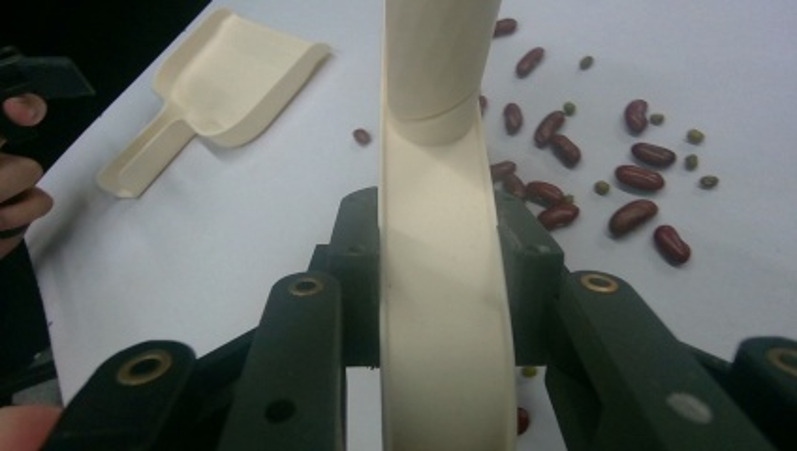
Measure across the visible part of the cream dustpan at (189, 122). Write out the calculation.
Real size ≈ 17.9 cm
Opposite edges: (125, 197), (271, 30)
Apparent size = √((271 - 125)² + (197 - 30)²) = 222 px
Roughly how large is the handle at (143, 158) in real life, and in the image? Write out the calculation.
Real size ≈ 8.1 cm
Opposite edges: (111, 192), (182, 120)
Apparent size = √((182 - 111)² + (192 - 120)²) = 101 px
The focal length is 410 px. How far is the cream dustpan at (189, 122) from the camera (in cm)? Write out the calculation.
Distance from the camera = focal length · real size / apparent size = 410 · 17.9 / 222 = 33.1 cm
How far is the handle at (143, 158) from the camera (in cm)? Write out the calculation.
Distance from the camera = focal length · real size / apparent size = 410 · 8.1 / 101 = 32.9 cm
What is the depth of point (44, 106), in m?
0.280
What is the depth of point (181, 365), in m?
0.059
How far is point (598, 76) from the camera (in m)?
0.185
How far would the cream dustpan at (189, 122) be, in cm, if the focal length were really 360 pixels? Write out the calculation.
Distance from the camera = focal length · real size / apparent size = 360 · 17.9 / 222 = 29.0 cm
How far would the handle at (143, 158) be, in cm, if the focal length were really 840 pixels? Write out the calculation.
Distance from the camera = focal length · real size / apparent size = 840 · 8.1 / 101 = 67.4 cm
